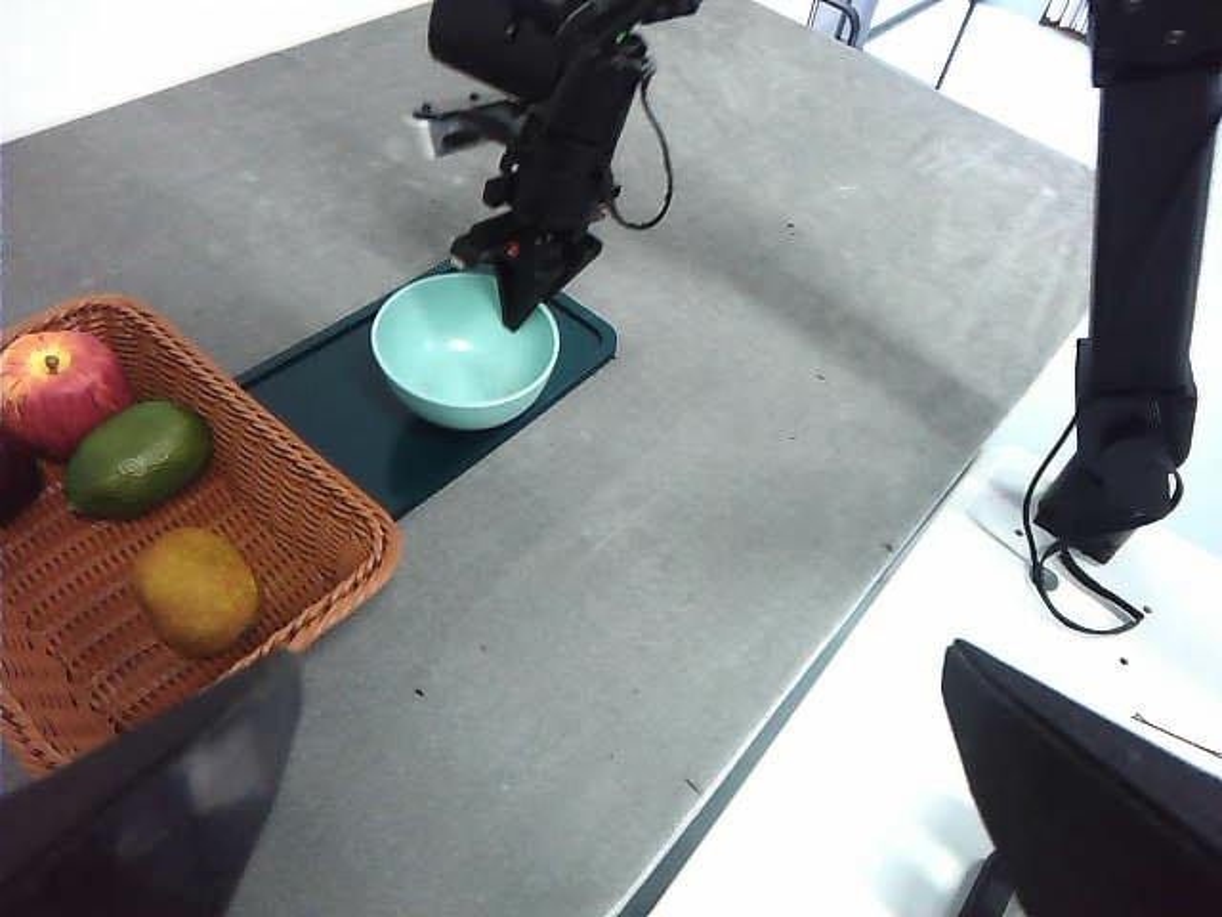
- Which side should I shove the red apple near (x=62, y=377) from, right or left, so it slides out of the frame across the closer side edge?
= right
- Dragging the red apple to the left in the image: away from the centre or toward the centre?
= away from the centre
